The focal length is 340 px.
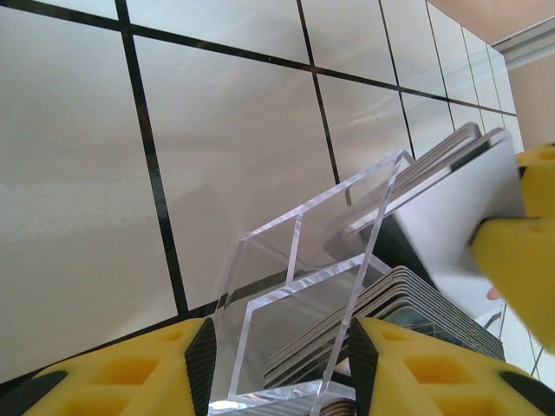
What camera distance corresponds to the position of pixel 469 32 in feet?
1.36

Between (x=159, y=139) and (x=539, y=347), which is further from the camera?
(x=539, y=347)

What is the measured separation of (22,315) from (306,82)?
15.5cm

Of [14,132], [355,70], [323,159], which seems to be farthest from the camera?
[355,70]

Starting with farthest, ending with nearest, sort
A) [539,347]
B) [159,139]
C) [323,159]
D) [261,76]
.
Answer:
[539,347], [323,159], [261,76], [159,139]

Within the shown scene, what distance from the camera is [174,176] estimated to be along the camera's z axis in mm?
121

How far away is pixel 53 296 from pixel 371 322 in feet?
0.28

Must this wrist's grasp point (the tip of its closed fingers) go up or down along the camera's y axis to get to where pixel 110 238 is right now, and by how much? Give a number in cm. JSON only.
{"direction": "up", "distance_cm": 2.6}

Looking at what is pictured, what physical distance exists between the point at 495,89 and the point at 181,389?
0.54 m

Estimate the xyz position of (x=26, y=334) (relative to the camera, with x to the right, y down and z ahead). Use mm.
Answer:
(-63, 32, 86)

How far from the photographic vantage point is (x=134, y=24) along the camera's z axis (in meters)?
0.12

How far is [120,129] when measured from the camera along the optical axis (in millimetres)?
110

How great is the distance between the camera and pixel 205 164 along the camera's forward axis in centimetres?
13.0

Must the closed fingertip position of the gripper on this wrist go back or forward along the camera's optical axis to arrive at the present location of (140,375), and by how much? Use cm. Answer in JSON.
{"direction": "back", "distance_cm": 2.0}

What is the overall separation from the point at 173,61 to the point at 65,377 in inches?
4.24

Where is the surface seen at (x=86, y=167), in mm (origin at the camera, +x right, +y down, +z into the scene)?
(-57, -13, 102)

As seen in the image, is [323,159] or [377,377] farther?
[323,159]

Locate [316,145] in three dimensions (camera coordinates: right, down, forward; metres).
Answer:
(0.021, -0.034, 0.178)

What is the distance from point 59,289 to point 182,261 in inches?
1.47

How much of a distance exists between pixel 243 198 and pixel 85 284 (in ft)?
0.21

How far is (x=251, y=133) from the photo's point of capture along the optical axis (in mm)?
148

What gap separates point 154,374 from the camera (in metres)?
0.06

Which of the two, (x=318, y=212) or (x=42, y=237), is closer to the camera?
(x=42, y=237)

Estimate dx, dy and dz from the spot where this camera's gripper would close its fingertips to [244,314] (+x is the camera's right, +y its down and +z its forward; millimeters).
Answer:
(-14, 6, 37)

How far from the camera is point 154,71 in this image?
12.1 cm

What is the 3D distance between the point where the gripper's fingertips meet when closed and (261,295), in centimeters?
4.5

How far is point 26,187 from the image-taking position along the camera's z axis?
91 mm
